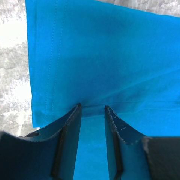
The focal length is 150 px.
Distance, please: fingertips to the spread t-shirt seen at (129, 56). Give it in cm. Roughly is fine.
around 6 cm
